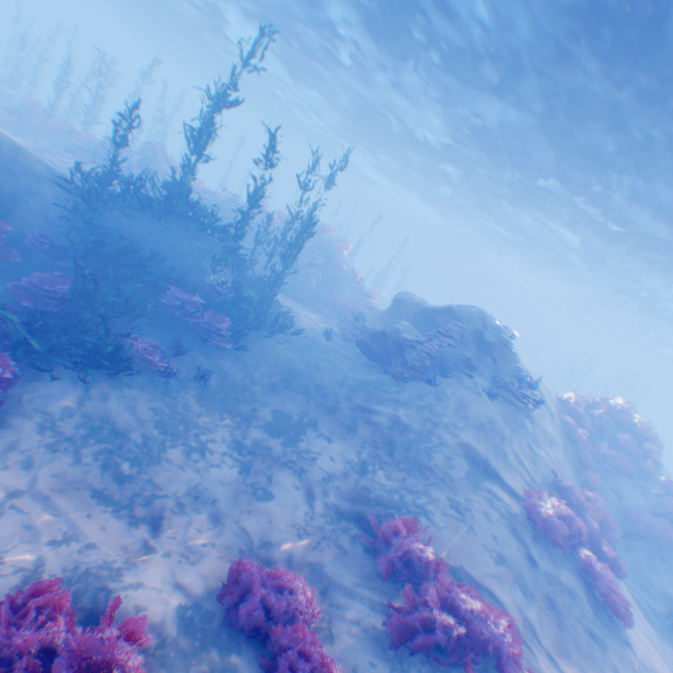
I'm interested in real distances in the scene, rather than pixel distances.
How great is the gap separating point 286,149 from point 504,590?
73.0 meters

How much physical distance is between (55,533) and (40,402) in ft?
8.81

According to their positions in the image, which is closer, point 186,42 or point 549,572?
point 549,572

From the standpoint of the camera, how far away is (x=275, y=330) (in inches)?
549

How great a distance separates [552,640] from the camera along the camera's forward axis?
23.9 feet

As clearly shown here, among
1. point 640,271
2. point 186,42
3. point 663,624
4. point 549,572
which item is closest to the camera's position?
point 549,572

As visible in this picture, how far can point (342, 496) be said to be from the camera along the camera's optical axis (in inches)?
342

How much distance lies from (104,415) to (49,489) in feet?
5.61

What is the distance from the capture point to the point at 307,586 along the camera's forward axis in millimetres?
5954

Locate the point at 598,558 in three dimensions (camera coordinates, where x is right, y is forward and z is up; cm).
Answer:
(753, 1050, -636)

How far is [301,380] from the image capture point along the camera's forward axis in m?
12.0

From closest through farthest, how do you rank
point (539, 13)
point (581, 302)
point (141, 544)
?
point (141, 544) < point (539, 13) < point (581, 302)

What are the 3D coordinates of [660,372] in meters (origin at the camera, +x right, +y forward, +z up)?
(58.73, 66.20, -6.60)

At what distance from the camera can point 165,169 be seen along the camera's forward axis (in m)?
21.7

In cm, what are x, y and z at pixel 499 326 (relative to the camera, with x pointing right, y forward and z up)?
(649, 1465, 40)

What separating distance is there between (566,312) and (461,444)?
62125mm

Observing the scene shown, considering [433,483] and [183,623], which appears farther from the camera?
[433,483]

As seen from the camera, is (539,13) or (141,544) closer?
(141,544)

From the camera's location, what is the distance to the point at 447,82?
667 inches

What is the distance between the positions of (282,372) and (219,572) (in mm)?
6386

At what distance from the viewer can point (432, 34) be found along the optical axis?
1441 centimetres

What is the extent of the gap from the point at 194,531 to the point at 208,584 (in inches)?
46.7

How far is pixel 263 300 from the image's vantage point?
1419 cm
